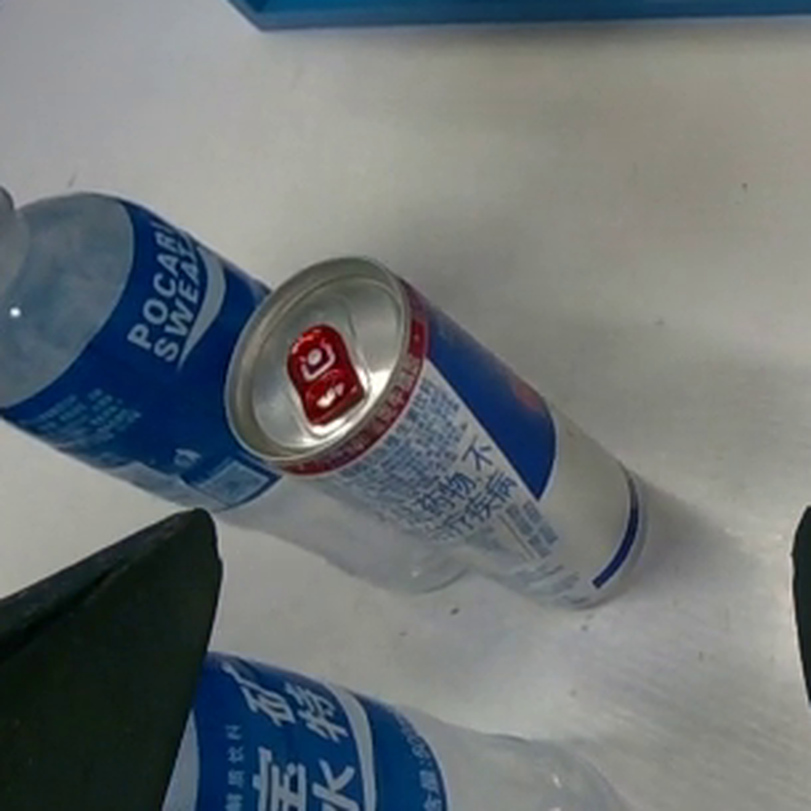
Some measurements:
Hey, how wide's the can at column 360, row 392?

Maybe 4.8 cm.

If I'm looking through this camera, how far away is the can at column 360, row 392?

Maybe 22.6 cm.

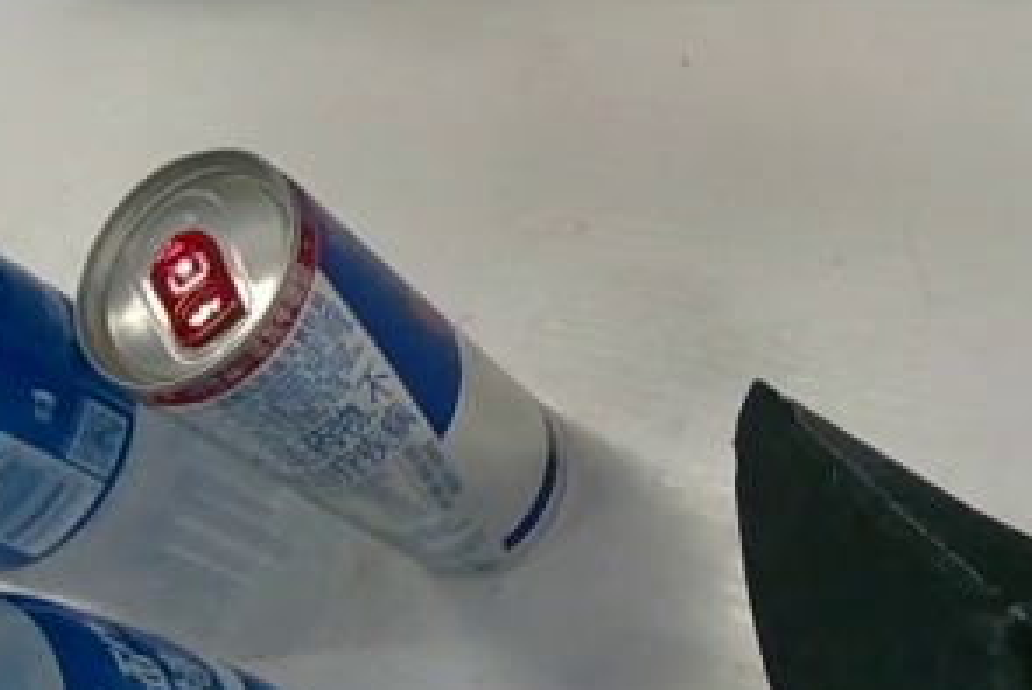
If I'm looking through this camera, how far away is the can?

Maybe 25.4 cm.

